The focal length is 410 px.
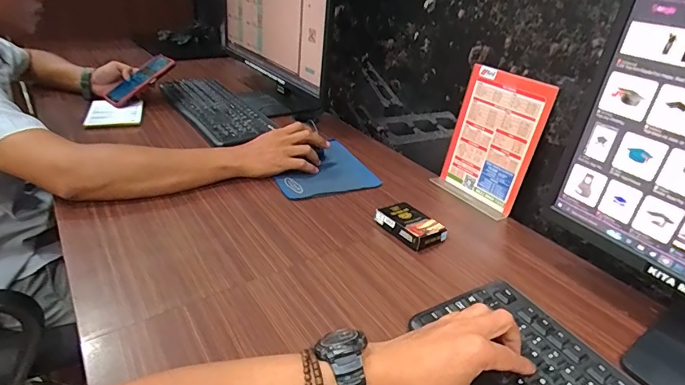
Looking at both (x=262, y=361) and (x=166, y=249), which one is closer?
(x=262, y=361)

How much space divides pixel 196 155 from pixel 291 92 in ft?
1.483

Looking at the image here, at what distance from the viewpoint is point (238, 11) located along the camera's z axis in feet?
3.752

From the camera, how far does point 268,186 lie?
2.278 ft

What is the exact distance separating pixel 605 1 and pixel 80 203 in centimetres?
76.4

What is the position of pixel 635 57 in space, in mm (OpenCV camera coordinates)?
(298, -137, 420)

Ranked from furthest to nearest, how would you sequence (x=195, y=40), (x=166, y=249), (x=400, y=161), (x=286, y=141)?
(x=195, y=40) > (x=400, y=161) > (x=286, y=141) > (x=166, y=249)

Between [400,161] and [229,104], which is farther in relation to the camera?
[229,104]

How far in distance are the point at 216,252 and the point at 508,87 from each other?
504 millimetres

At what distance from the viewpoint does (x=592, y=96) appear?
46.0 cm

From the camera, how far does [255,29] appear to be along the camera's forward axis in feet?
3.382

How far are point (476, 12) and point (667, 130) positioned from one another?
0.370 metres

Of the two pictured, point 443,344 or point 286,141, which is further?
point 286,141

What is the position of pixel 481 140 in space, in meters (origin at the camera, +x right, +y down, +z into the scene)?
(0.235, -0.088, 0.701)

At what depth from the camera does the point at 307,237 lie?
58.1 cm

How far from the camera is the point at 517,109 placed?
0.641m

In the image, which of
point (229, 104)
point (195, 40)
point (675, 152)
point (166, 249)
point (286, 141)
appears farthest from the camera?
point (195, 40)

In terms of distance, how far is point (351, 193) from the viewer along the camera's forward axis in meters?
0.697

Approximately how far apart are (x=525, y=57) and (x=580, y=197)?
25.0cm

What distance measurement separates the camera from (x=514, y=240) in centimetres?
62.4

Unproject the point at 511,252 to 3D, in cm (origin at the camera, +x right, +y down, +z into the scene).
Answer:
(24.5, 8.6, 60.0)

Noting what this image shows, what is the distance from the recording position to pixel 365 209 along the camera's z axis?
2.165 feet

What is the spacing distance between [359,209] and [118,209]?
0.361 metres
